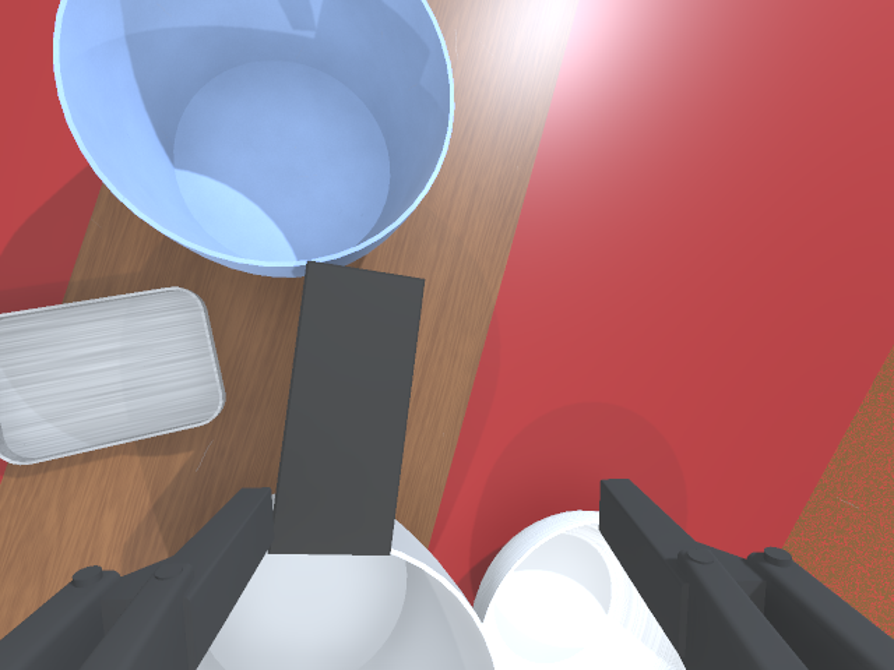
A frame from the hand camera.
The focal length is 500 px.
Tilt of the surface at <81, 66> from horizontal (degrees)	89
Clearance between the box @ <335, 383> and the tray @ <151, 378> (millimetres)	39
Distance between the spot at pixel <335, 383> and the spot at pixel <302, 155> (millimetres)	186
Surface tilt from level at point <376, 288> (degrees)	0
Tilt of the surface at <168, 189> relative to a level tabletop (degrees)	76
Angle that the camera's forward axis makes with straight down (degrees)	15
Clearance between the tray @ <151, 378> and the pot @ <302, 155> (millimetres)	26
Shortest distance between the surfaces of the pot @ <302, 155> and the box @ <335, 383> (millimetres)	4
